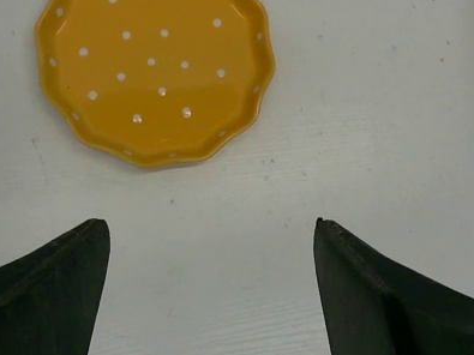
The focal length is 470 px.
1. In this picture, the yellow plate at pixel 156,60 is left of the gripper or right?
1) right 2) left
2
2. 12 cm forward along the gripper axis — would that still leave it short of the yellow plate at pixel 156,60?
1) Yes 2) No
1
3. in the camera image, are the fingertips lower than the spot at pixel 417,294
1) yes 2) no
2
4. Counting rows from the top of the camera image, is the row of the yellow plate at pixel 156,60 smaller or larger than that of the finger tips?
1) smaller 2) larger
1
